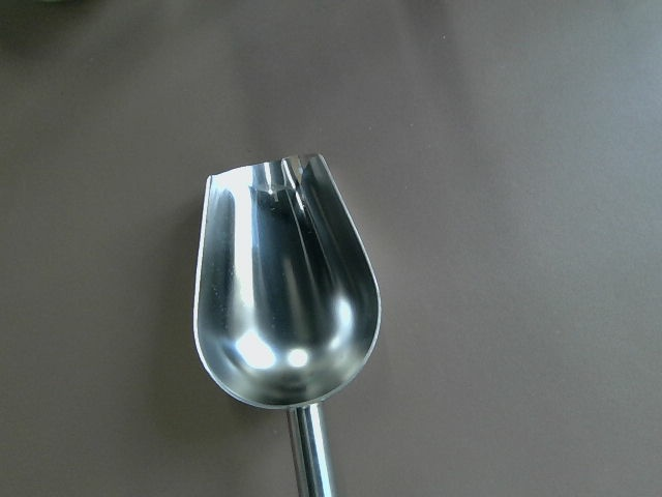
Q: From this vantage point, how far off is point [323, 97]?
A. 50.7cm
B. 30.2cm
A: B
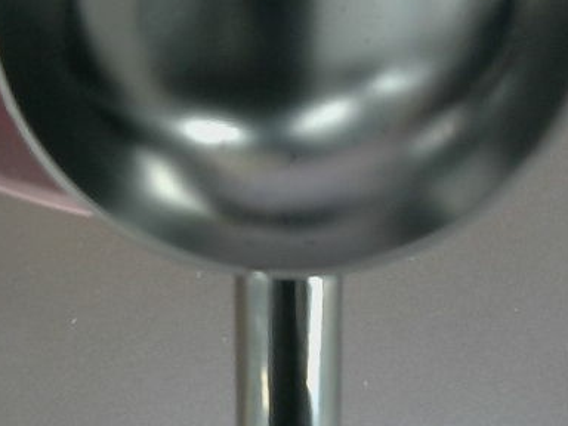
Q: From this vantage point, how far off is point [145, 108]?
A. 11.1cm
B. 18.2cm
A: A
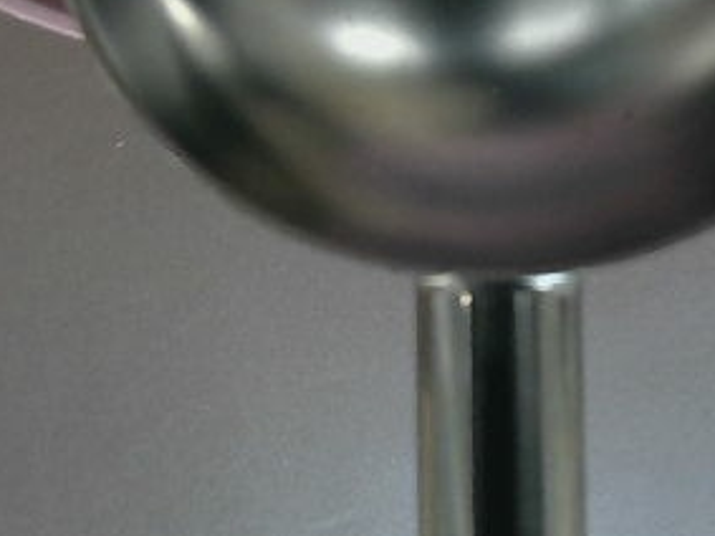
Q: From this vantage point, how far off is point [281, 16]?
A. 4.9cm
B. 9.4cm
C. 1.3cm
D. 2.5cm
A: B
